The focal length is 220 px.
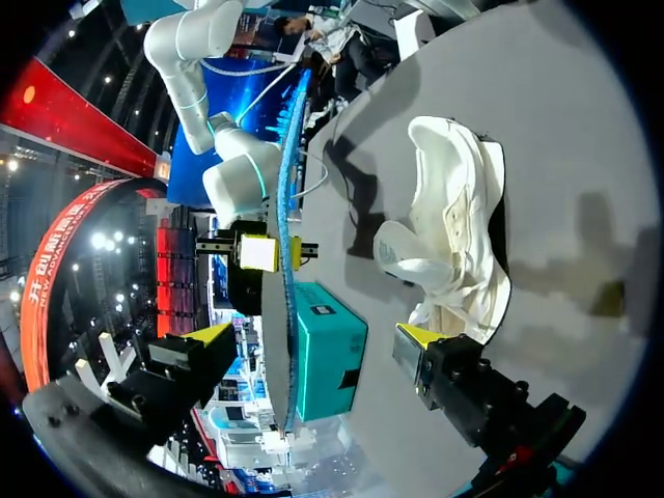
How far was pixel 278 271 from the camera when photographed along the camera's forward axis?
0.135m

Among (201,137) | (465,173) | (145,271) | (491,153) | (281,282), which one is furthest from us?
(145,271)

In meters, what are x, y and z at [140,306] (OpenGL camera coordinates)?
(-5.577, -1.770, -4.745)

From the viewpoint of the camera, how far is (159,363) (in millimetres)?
58

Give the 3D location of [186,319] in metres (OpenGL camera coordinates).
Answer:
(-4.324, -2.215, -5.640)

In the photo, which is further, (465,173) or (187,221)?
(187,221)

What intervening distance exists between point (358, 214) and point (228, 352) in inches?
18.92

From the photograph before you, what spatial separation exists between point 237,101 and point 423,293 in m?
2.543

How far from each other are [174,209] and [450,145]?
7.132m

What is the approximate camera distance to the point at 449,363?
5.9 centimetres

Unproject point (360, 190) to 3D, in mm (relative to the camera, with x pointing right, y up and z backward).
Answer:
(89, 143, -527)

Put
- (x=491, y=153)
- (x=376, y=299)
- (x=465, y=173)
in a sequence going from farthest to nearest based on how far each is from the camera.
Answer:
(x=376, y=299)
(x=491, y=153)
(x=465, y=173)

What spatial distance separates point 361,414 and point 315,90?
161.92 inches

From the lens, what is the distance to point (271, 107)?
6.791 ft

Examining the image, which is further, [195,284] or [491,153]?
[195,284]

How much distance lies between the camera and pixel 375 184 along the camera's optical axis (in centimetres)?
46.8

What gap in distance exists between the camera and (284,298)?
117 mm

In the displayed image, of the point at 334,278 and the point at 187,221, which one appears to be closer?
the point at 334,278

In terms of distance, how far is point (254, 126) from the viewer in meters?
2.020

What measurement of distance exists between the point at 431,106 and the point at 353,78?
1.562m

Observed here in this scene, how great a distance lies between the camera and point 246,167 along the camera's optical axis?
354 millimetres

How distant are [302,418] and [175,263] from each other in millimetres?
6745

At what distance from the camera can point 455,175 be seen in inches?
8.95
